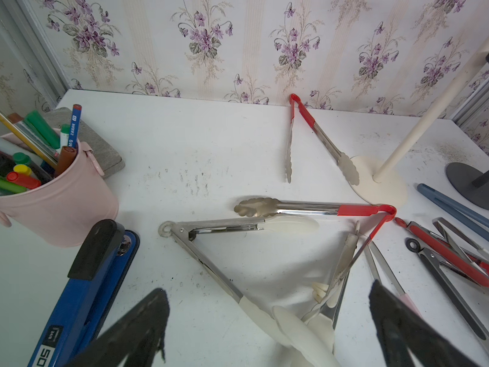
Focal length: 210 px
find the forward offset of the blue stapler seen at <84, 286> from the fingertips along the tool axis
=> 8.2 cm.
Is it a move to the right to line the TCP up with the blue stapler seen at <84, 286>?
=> No.
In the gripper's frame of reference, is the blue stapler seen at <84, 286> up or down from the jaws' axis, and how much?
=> Down 9.9 cm.
